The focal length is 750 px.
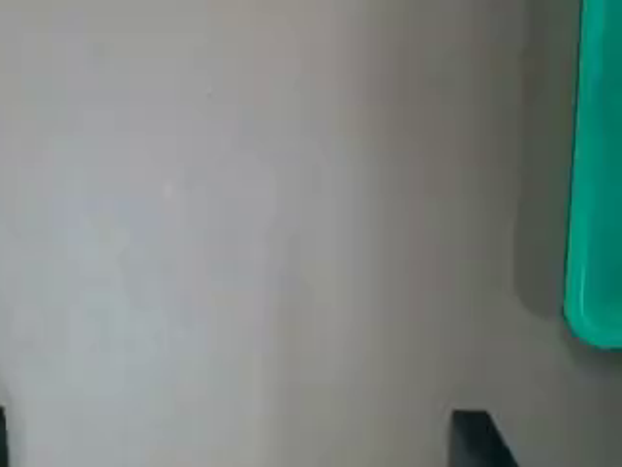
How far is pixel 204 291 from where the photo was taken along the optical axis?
0.594m

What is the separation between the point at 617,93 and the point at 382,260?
0.714 ft

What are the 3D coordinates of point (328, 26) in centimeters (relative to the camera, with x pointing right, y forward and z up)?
(1.3, 55.5, 15.6)

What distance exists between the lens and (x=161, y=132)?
566mm

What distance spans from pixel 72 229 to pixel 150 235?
0.061 meters

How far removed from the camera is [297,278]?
1.949ft

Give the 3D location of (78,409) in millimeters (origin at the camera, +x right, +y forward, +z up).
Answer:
(-189, 610, -142)

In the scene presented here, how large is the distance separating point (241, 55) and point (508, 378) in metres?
0.331

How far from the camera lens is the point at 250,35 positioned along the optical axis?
55.4 centimetres

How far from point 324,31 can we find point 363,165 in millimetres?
105

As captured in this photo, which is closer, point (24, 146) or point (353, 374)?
point (24, 146)

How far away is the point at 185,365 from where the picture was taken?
606 millimetres

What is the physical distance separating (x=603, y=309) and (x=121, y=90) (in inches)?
16.08

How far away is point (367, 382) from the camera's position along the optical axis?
0.614 m

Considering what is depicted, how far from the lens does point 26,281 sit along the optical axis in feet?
1.924

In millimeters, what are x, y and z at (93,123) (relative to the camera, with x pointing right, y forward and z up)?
(-166, 563, 85)

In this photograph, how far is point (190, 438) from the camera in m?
0.619

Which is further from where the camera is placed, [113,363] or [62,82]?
[113,363]

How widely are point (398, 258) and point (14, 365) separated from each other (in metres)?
0.318

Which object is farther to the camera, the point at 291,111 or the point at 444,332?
the point at 444,332

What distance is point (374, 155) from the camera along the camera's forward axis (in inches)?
22.70
